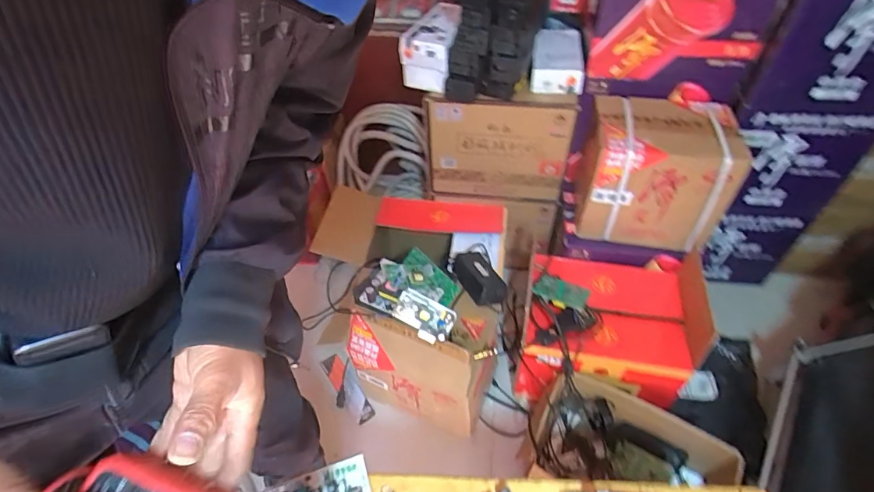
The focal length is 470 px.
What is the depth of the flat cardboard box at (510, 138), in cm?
126.7
